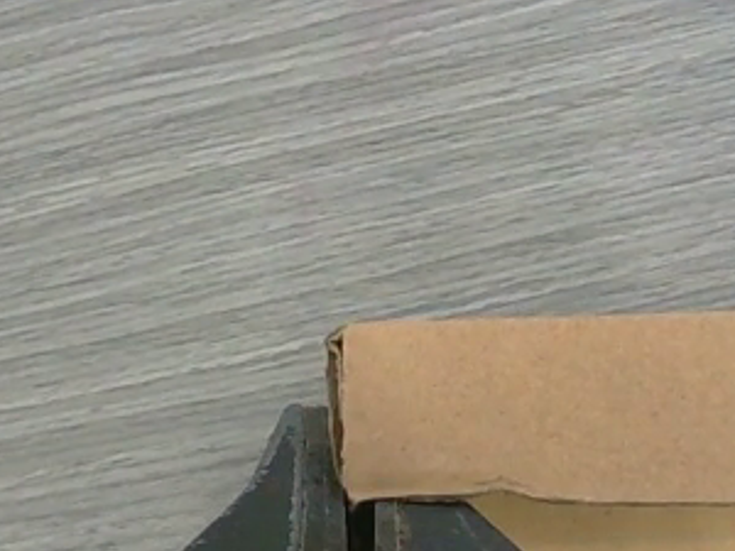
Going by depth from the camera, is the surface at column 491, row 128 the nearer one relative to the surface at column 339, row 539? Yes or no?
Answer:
No.
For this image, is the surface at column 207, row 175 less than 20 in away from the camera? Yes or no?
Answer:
Yes.
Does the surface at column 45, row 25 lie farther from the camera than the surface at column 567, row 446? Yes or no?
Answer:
Yes.
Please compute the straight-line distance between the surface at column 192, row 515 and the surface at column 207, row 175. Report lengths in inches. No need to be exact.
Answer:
About 3 in.
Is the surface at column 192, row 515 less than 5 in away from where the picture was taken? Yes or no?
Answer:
No.
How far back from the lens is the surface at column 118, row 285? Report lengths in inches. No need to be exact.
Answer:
About 8 in.
